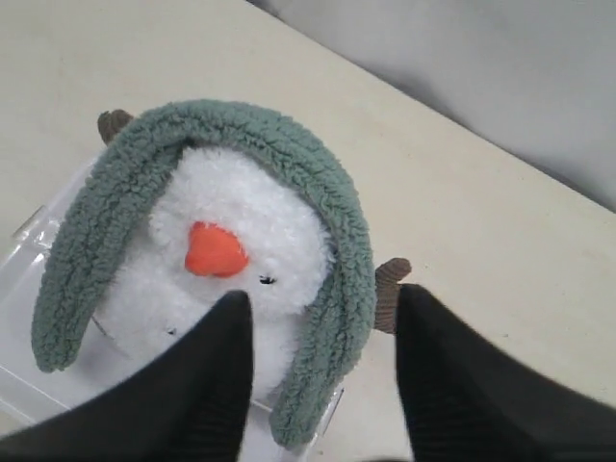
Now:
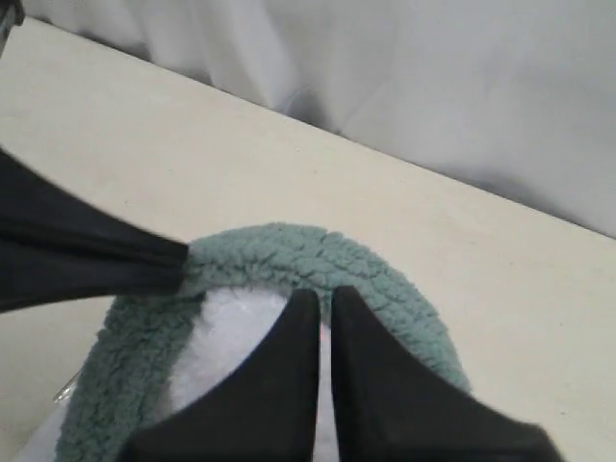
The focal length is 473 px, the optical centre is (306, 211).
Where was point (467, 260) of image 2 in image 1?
[375, 149]
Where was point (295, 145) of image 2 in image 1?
[235, 22]
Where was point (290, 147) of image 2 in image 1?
[229, 23]
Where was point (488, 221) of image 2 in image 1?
[397, 118]
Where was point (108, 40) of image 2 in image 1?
out of view
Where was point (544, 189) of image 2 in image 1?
[446, 94]
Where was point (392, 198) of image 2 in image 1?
[320, 87]
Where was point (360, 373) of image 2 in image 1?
on the gripper
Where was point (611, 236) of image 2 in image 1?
[489, 140]
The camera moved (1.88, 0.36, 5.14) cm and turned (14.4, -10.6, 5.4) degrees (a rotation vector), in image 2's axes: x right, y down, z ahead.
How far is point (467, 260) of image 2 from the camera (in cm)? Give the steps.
Same point in image 1: (375, 149)
Lens distortion: small
Corrected for the turn = (375, 149) rotated by (-14.4, 10.6, -5.4) degrees = (467, 258)
Disparity in y = 258 - 260 = -2 px, too small to triangulate
Estimated depth ≈ 36.9 cm
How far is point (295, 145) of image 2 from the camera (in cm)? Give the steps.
Same point in image 1: (235, 22)
Lens distortion: small
Corrected for the turn = (235, 22) rotated by (-14.4, 10.6, -5.4) degrees = (314, 154)
Disparity in x = 314 - 295 = 19 px
Pixels from centre = 314 - 306 = 8 px
Depth = (focal length * move right - pixels from centre * move ahead) / disparity = (473 * 1.88 - 8 * 5.14) / 19 = (889.24 - 41.12) / 19 = 848.12 / 19 = 44.6 cm
